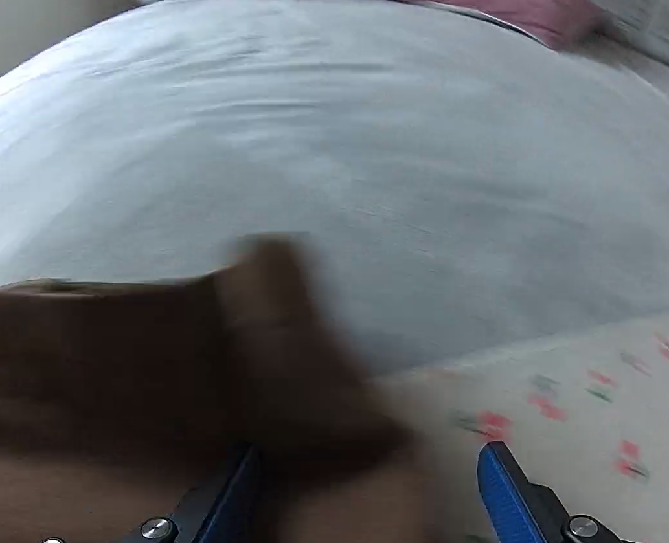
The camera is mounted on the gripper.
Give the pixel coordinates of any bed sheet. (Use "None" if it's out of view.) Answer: column 372, row 150
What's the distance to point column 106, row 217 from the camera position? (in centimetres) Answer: 22.2 centimeters.
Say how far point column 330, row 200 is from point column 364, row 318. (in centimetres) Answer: 8.2 centimeters.
